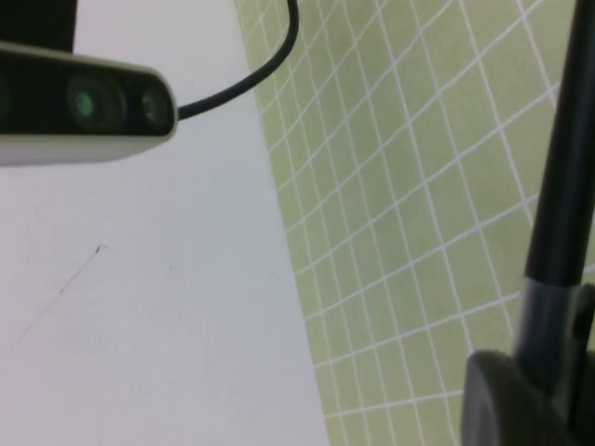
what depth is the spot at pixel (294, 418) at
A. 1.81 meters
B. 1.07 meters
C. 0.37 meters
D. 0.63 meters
D.
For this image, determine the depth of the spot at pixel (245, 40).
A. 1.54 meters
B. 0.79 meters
B.
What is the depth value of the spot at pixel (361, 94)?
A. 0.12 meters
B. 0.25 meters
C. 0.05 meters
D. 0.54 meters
D.
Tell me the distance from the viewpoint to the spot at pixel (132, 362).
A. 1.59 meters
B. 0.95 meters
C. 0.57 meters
C.
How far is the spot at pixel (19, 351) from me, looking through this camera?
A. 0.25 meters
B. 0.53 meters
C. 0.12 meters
B.
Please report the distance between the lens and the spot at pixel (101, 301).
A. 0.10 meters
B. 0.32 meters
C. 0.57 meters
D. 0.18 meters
C.
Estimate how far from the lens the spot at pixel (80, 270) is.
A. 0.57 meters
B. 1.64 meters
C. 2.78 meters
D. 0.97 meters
A.
